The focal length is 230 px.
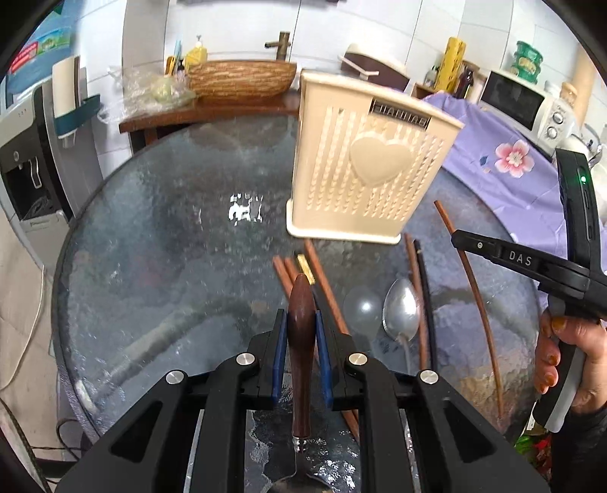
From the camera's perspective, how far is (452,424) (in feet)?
0.149

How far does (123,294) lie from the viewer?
6.50 inches

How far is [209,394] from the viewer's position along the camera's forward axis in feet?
0.194

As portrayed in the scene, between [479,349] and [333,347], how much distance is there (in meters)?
0.210

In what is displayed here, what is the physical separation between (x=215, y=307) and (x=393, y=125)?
20.3cm

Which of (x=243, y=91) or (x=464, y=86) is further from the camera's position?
(x=464, y=86)

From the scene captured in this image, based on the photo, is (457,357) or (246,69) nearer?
(457,357)

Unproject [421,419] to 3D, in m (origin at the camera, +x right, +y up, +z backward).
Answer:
(0.036, -0.051, -0.051)

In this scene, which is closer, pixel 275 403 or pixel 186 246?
pixel 275 403

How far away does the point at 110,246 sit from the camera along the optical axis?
7.67 inches

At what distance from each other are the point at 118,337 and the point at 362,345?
20.2cm

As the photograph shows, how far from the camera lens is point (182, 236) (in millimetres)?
221

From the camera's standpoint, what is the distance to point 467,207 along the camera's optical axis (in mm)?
383

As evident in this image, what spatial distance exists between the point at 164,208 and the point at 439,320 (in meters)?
0.335

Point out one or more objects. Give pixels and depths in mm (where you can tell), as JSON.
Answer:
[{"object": "long thin reddish stick", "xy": [474, 288], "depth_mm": 182}, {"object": "metal spoon", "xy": [402, 315], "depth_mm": 176}, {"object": "round glass table", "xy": [152, 228]}, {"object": "cream slotted utensil holder", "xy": [364, 167], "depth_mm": 182}]

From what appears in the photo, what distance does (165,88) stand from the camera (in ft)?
1.652

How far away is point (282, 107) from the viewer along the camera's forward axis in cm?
60.0

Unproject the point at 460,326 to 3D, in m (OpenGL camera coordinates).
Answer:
(0.167, -0.075, -0.198)
